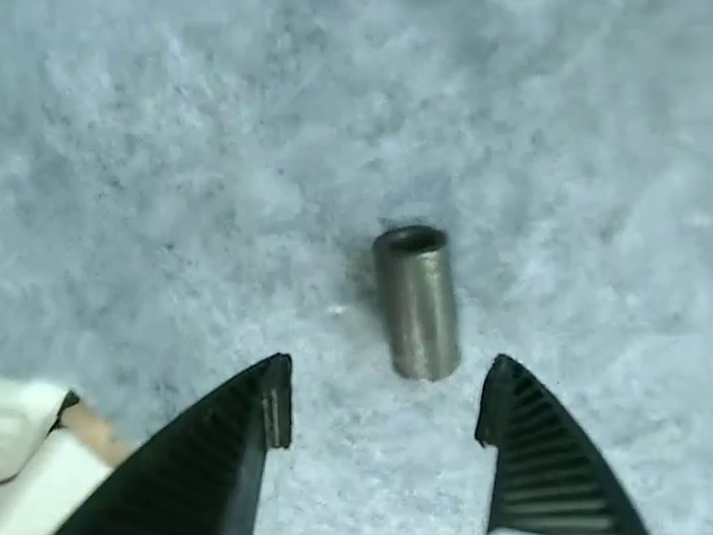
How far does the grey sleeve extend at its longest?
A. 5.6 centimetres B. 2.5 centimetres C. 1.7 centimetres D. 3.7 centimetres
D. 3.7 centimetres
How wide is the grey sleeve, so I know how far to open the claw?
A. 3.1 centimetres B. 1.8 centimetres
B. 1.8 centimetres
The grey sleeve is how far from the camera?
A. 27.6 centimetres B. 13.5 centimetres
B. 13.5 centimetres
